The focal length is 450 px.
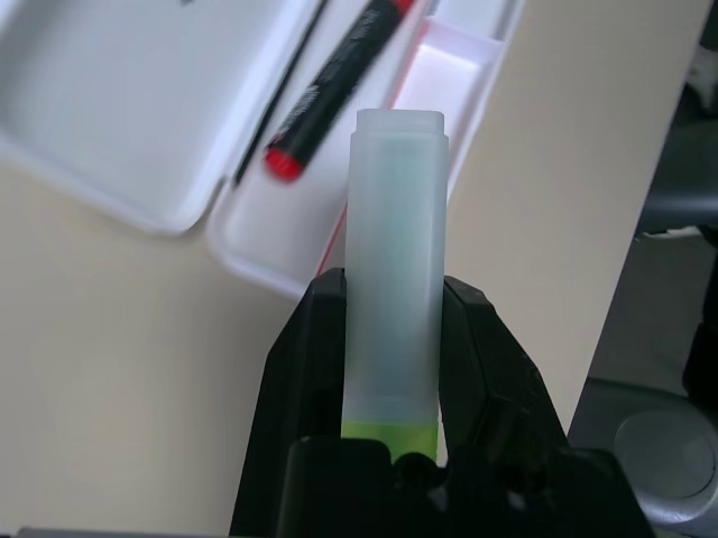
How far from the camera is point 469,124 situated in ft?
0.646

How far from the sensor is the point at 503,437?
0.078 meters

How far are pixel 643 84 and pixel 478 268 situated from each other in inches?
4.76

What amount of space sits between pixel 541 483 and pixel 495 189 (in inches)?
5.99

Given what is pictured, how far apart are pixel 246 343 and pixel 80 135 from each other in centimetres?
9.2

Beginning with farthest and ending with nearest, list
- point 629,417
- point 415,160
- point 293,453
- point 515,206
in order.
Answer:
point 629,417, point 515,206, point 415,160, point 293,453

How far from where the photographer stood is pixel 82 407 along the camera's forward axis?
17.2 cm

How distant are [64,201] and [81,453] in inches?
4.09

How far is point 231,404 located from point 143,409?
35 mm

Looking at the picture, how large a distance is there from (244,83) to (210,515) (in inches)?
6.68

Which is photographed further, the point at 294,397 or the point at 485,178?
the point at 485,178

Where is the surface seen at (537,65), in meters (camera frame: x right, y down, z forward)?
(0.084, -0.097, 0.207)

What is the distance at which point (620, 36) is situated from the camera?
0.690 feet

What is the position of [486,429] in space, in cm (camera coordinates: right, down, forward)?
(2.3, 2.8, 7.9)

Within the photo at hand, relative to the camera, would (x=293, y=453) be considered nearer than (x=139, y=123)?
Yes

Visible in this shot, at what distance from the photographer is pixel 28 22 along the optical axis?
0.362 feet

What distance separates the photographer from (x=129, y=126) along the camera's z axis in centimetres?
14.3

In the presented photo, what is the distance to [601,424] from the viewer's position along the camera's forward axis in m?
0.317

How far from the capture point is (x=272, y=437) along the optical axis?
68 mm

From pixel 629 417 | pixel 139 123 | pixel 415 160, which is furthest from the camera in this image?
pixel 629 417

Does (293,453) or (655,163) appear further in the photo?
(655,163)

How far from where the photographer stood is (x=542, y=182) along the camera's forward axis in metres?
0.196

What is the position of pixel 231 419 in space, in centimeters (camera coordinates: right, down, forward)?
(-4.9, 5.8, 17.3)
